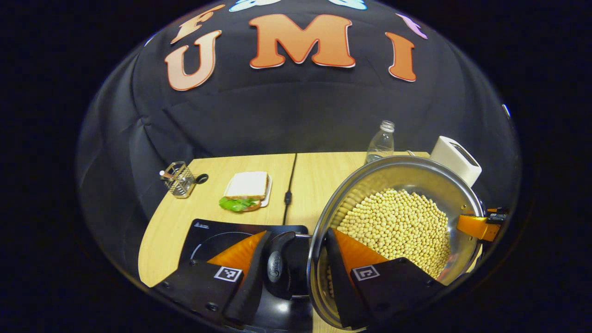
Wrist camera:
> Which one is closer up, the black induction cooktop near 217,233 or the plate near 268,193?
the black induction cooktop
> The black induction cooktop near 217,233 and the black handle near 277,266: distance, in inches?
9.7 in
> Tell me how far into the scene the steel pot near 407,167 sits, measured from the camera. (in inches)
6.9 in
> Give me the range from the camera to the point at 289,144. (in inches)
22.9 in
